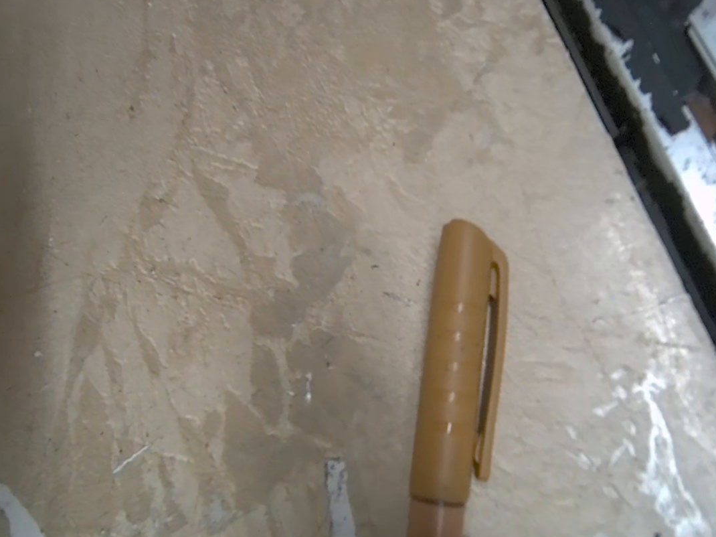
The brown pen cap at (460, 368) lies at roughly 10 centimetres from the camera.
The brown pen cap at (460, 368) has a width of 2 centimetres.
